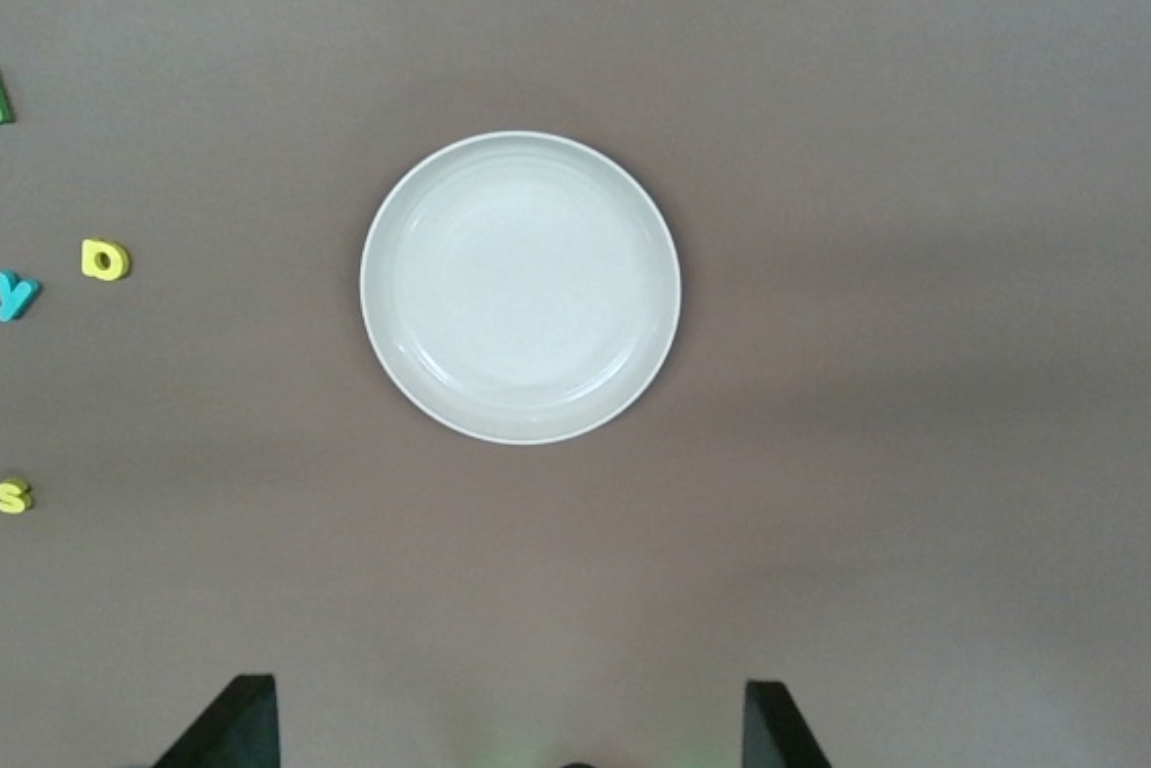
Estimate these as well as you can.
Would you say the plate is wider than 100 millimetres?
yes
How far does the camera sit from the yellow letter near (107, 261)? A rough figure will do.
Approximately 509 millimetres.
